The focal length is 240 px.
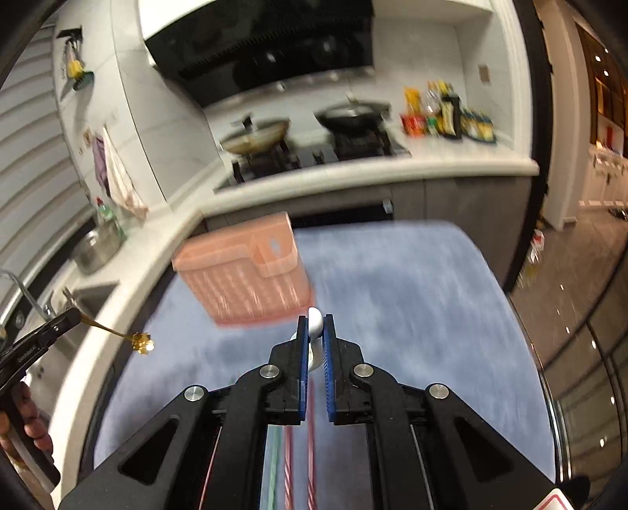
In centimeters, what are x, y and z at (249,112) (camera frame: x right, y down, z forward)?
(-34.7, -80.0, 107.0)

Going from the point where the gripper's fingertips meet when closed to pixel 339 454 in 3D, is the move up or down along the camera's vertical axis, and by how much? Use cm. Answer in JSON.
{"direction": "down", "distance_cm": 17.2}

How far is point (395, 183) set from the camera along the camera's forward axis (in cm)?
72.8

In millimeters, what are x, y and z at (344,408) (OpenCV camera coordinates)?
(9, 45, 65)

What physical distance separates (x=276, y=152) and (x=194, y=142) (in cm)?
44.1

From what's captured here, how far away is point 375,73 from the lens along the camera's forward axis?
91.5cm

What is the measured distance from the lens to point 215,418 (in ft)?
0.207

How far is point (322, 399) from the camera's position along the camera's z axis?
0.857ft

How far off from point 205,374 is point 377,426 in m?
0.351

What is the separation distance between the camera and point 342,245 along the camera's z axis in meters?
0.498

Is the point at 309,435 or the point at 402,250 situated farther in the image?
the point at 402,250

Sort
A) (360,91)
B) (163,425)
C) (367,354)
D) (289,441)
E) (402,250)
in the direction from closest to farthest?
(163,425) < (289,441) < (367,354) < (402,250) < (360,91)

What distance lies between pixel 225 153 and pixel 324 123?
0.658 meters

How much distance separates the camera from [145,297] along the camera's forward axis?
508 millimetres

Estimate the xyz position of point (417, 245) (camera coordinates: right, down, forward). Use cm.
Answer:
(19.7, -3.5, 44.2)

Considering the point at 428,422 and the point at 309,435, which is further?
the point at 309,435

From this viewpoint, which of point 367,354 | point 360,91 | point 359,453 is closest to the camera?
point 359,453

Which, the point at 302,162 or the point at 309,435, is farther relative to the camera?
the point at 302,162

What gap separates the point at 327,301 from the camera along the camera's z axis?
384 mm

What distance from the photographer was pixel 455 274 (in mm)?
358

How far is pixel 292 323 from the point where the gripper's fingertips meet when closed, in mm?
251

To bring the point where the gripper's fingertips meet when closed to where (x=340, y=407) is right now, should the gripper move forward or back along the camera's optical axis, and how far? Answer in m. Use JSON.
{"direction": "back", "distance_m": 0.063}

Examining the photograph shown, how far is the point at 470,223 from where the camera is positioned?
793 mm

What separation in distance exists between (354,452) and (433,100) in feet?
4.400

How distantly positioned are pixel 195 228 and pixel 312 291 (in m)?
0.578

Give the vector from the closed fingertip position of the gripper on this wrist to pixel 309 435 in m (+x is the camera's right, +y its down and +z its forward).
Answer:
(-0.008, 0.161, 0.100)

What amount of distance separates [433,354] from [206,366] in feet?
1.089
